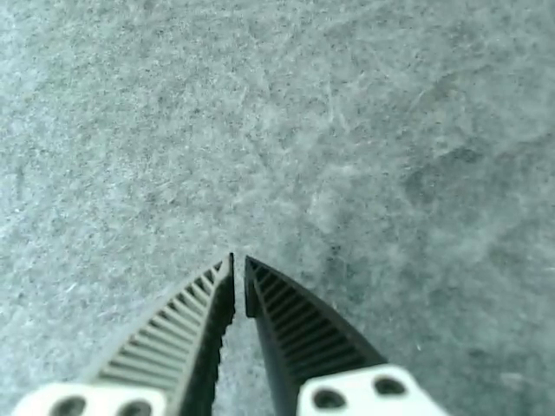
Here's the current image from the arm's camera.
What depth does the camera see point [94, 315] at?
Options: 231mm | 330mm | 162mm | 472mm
162mm
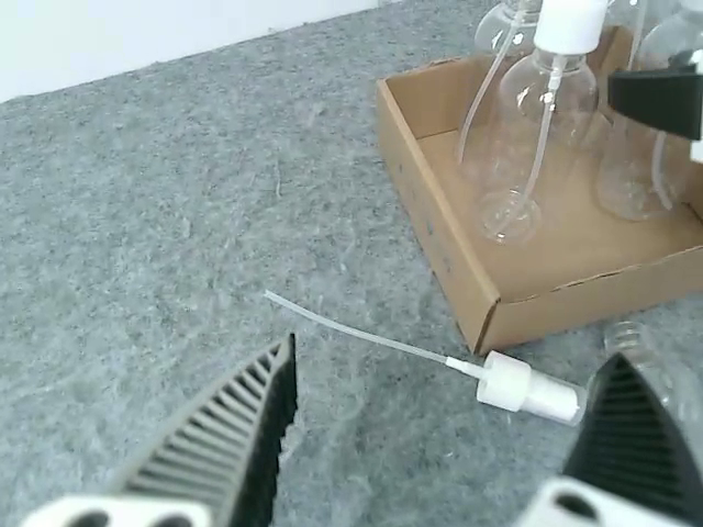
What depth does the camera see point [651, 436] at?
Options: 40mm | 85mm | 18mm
85mm
